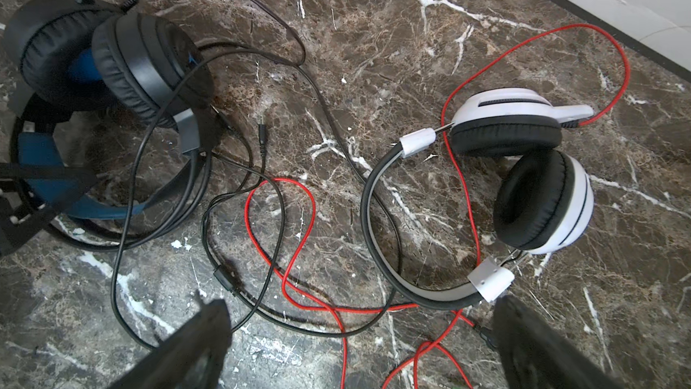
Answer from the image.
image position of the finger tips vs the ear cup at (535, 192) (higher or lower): Lower.
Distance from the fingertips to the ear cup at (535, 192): 8 inches.
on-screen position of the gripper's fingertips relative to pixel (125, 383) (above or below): Above.
